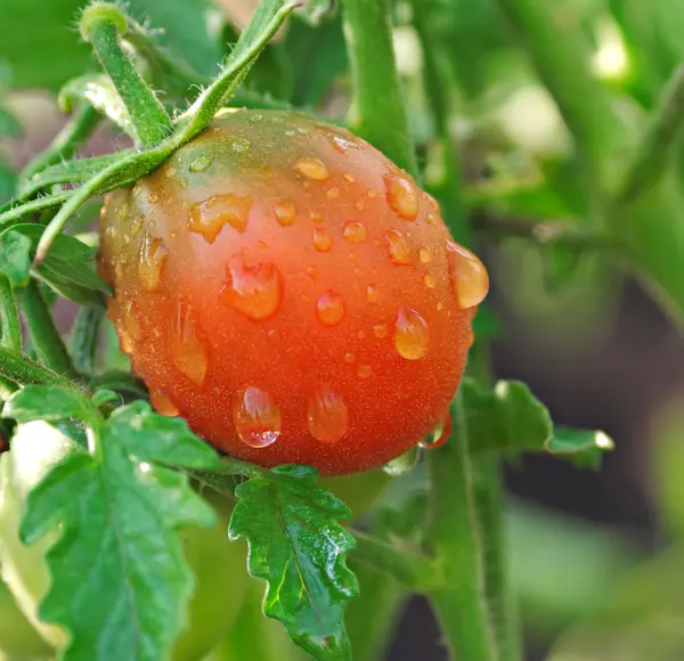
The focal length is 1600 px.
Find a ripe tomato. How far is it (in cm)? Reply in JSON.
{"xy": [292, 292], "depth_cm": 23.5}
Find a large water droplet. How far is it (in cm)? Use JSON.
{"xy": [187, 347], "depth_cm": 23.8}
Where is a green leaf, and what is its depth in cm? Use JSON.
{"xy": [121, 535], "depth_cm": 21.7}
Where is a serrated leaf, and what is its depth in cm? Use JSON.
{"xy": [298, 555], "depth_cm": 23.8}
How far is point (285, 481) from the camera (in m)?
0.241
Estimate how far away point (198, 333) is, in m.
0.237
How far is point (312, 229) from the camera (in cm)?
23.8
